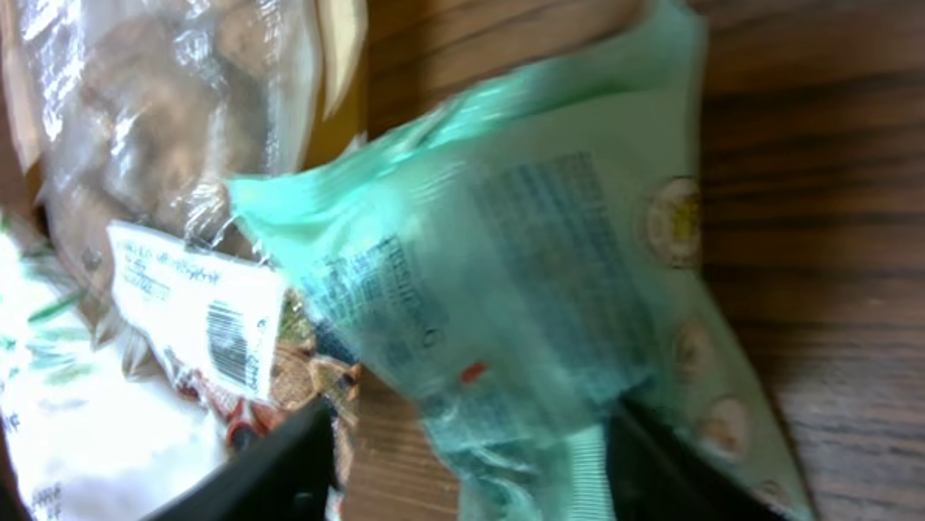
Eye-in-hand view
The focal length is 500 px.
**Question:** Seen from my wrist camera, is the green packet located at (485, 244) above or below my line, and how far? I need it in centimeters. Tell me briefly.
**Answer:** Roughly 4.0 cm up.

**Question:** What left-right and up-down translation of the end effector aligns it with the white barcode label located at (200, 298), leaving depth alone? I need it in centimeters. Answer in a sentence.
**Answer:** Go 6.5 cm to the left and 0.9 cm up.

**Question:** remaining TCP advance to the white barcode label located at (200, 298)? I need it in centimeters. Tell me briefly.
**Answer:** Estimated 3.2 cm.

